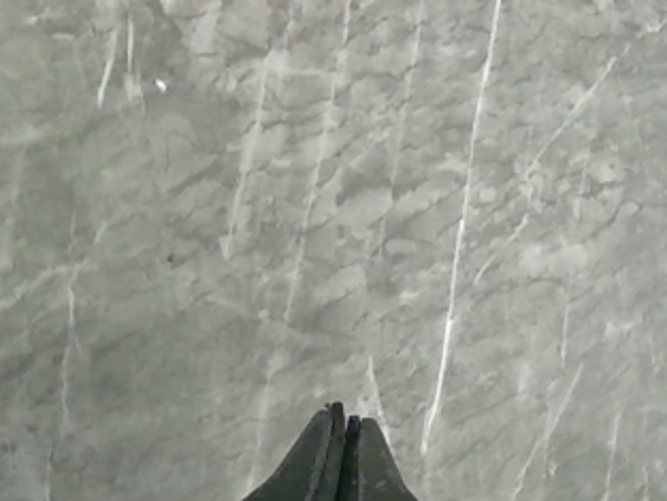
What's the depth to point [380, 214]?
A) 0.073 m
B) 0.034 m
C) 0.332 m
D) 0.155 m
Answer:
C) 0.332 m
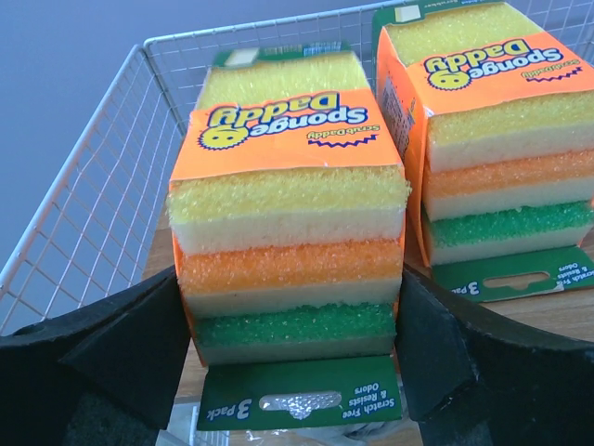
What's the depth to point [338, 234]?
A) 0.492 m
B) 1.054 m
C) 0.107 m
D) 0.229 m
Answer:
C) 0.107 m
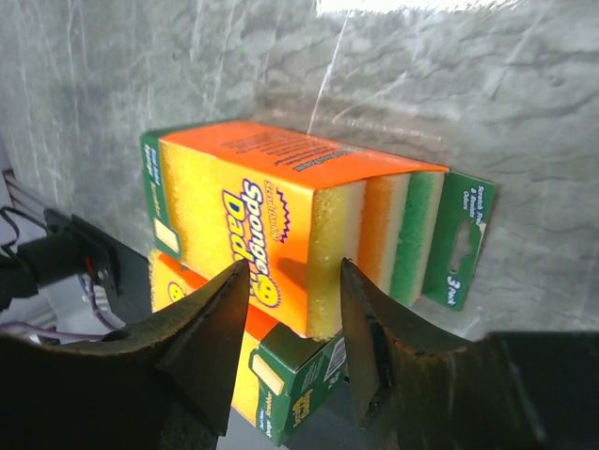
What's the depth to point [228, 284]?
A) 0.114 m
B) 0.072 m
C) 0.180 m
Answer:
A) 0.114 m
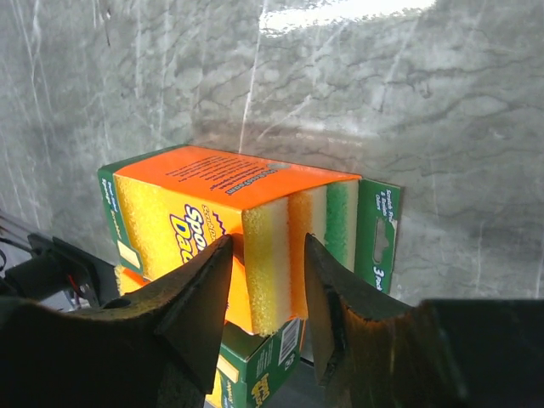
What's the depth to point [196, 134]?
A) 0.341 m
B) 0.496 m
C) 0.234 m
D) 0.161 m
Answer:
C) 0.234 m
